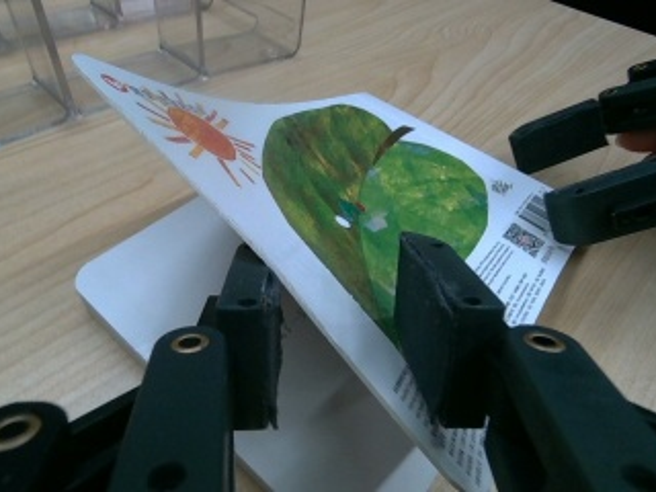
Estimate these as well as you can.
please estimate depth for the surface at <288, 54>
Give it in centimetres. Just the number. 30.5
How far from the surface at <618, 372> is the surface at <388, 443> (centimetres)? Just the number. 11.3
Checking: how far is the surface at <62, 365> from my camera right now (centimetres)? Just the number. 13.9
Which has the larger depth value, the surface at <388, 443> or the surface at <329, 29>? surface at <329, 29>
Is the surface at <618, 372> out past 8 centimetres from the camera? Yep
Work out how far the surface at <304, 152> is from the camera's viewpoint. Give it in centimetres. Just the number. 16.9
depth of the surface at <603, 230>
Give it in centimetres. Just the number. 17.3
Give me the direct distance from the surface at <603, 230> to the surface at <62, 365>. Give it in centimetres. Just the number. 19.8
